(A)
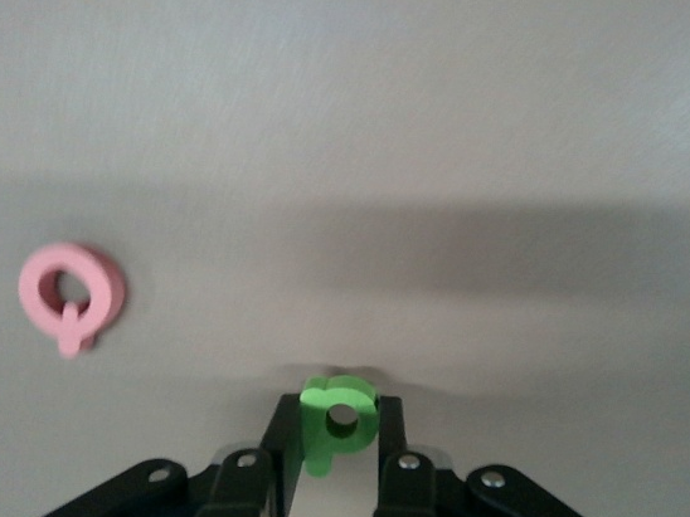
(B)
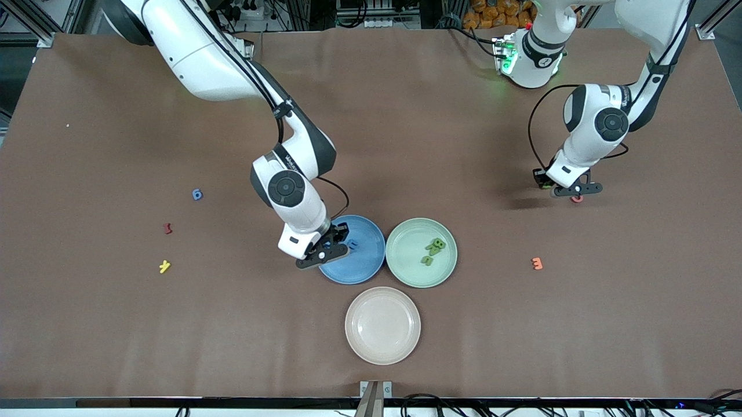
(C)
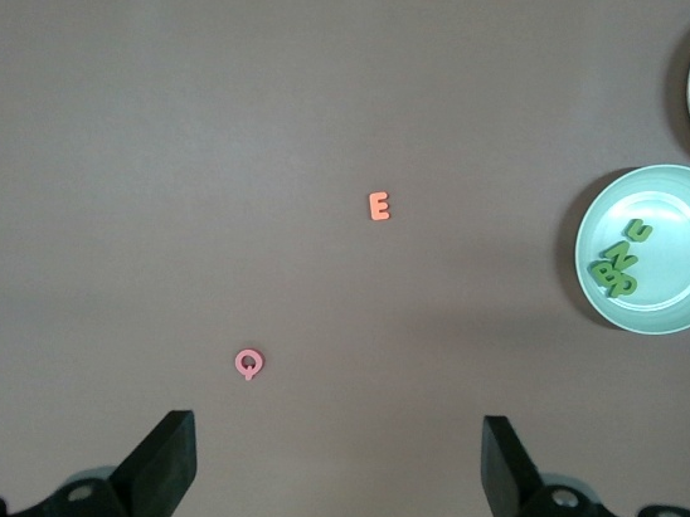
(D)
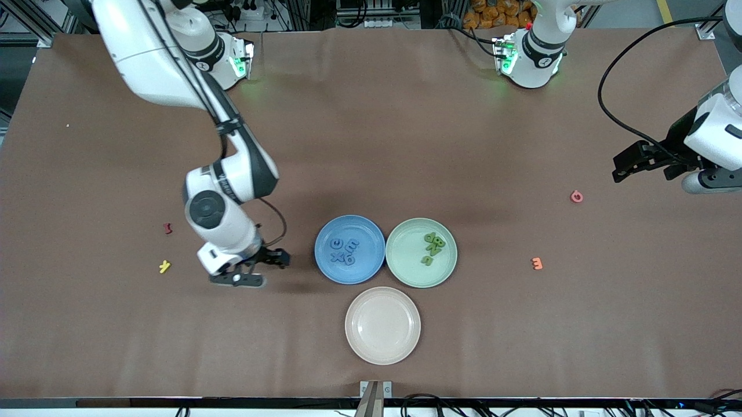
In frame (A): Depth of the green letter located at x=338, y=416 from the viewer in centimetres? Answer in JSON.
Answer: {"value_cm": 16.7}
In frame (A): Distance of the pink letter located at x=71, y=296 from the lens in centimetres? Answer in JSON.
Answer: {"value_cm": 17.7}
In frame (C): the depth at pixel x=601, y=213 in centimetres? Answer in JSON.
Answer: {"value_cm": 55.5}
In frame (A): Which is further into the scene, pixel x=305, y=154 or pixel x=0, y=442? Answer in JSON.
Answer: {"value": "pixel x=0, y=442"}
